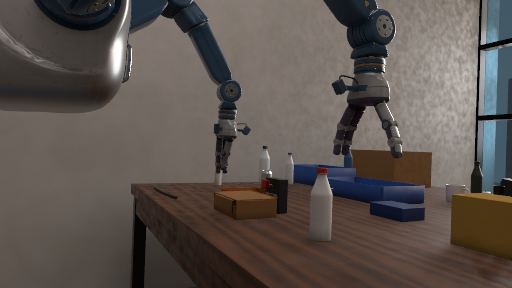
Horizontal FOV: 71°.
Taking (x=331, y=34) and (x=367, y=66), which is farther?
(x=331, y=34)

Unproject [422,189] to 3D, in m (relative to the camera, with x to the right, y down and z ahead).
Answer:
(0.825, 0.225, 1.779)

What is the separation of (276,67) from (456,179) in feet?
8.19

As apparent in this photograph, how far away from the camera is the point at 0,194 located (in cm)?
207.0

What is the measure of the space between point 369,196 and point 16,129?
201.1cm

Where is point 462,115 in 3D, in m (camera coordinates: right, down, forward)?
(2.284, -0.315, 3.973)

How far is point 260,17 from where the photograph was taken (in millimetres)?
2822

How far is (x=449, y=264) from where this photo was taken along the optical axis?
821 millimetres

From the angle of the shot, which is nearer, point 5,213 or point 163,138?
point 5,213

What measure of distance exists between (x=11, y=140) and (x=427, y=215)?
223.4 cm

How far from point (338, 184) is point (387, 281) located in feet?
4.07

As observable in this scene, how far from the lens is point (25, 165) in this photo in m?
2.12

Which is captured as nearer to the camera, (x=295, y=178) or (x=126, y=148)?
(x=126, y=148)

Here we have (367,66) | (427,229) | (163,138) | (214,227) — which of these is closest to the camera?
(367,66)

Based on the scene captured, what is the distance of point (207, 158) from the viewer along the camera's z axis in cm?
263.6

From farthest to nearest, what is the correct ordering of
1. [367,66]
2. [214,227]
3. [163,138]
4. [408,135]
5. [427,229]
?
1. [408,135]
2. [163,138]
3. [427,229]
4. [214,227]
5. [367,66]

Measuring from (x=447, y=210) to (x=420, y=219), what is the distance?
0.36m

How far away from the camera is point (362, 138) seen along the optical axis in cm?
331.4

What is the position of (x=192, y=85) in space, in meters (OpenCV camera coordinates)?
(-0.456, -0.420, 2.579)

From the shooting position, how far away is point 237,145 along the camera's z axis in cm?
274.4

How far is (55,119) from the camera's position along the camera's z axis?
2.19 m

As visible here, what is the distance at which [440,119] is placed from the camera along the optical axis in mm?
3806

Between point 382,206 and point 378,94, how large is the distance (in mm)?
820
